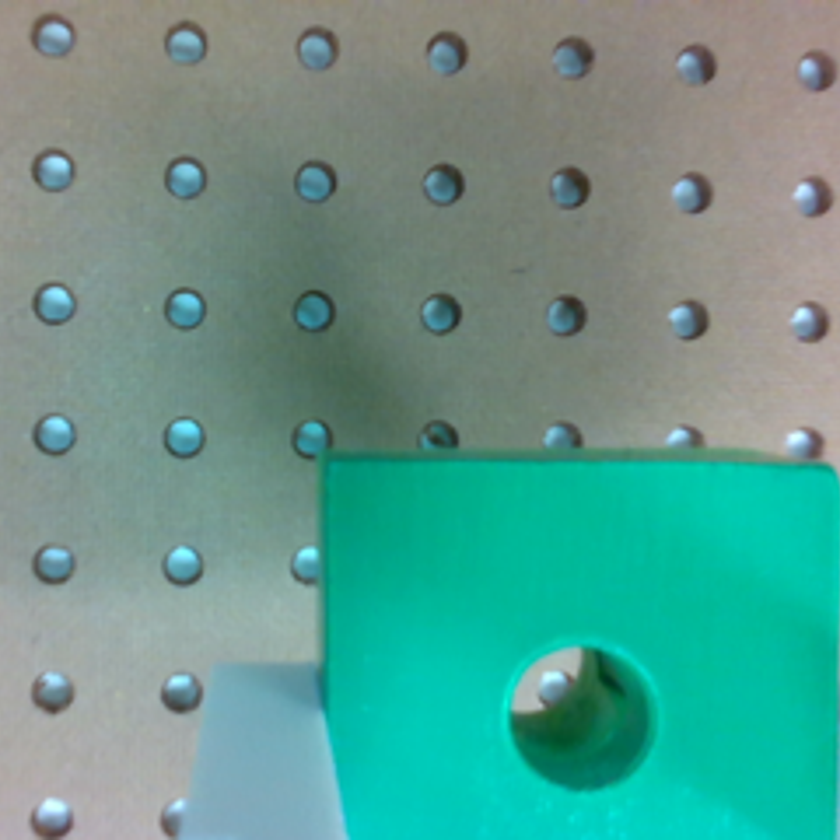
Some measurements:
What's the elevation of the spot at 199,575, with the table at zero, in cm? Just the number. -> 0.0
